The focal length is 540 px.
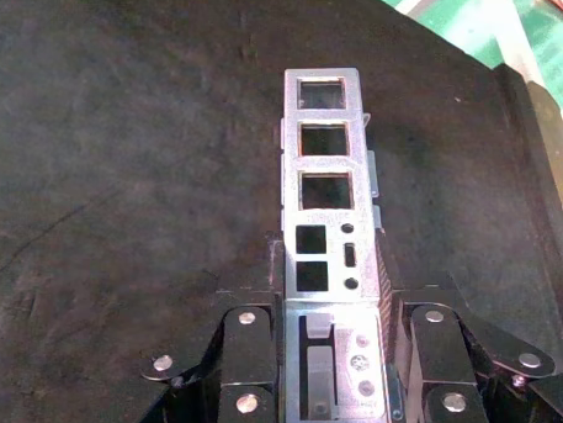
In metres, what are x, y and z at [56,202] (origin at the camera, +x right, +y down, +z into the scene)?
(-0.060, -0.002, 0.146)

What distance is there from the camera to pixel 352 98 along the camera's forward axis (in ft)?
0.64

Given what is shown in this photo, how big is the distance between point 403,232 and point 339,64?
0.09 metres

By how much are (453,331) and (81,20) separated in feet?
0.49

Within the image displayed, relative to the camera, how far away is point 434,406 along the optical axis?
3.67 inches

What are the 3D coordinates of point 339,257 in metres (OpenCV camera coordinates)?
(0.017, 0.014, 0.159)

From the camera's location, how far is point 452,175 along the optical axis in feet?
0.90

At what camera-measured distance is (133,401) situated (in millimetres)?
96

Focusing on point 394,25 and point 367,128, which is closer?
point 367,128

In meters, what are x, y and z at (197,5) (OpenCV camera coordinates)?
(-0.033, -0.080, 0.216)

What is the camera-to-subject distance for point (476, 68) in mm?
347

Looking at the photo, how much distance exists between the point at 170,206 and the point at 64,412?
0.07 meters

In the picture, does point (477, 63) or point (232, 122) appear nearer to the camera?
point (232, 122)

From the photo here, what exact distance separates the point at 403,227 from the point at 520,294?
0.08 metres

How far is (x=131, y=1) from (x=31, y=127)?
69 mm

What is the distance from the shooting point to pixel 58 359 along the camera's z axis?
127mm

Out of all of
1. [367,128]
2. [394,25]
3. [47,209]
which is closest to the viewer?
[47,209]

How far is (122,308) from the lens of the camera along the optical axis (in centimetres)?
14.3

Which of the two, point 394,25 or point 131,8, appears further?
point 394,25

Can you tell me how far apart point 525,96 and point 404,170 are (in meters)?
0.16

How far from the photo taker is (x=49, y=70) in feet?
0.54

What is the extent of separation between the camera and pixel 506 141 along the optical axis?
32.6 cm

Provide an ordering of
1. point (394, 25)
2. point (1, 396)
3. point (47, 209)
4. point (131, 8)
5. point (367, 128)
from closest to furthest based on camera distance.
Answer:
point (1, 396) → point (47, 209) → point (131, 8) → point (367, 128) → point (394, 25)
